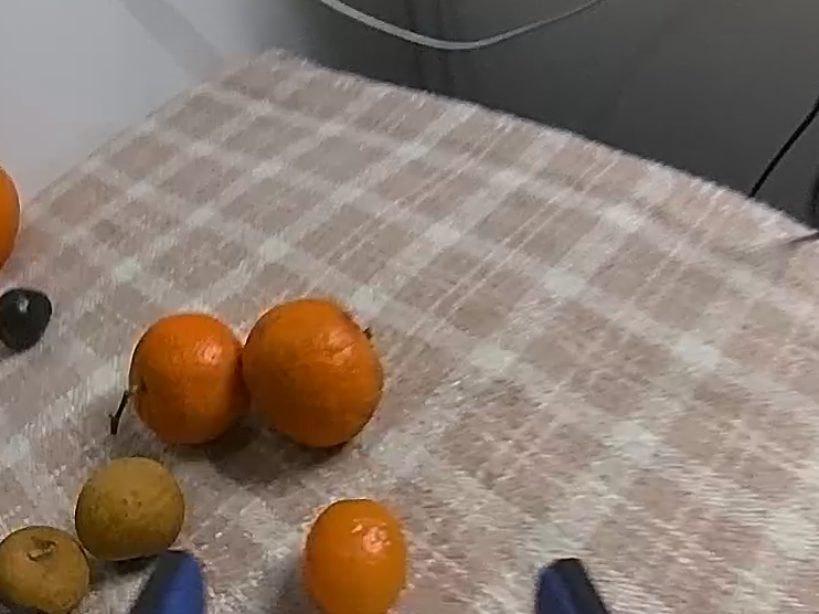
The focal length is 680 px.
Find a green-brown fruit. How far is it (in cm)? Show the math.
Location: (127, 508)
Edges: (130, 458), (130, 559)
Span in pixels = 559 - 458 = 101 px
Physical span ~ 2.6 cm
Distance from the camera = focal length * physical span / span in pixels = 680 * 2.6 / 101 = 17.5 cm
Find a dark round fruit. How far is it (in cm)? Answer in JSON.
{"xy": [23, 314], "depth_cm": 23.2}
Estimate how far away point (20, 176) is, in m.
0.310
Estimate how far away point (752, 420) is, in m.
0.162
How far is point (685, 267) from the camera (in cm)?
20.0
